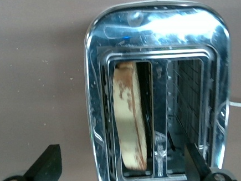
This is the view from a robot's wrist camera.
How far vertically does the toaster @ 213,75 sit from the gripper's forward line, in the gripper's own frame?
Move 4.7 cm up.
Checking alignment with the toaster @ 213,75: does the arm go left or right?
Confirmed: right.
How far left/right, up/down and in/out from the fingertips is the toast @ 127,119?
0.2 cm to the right, 0.2 cm up and 5.8 cm forward from the fingertips.
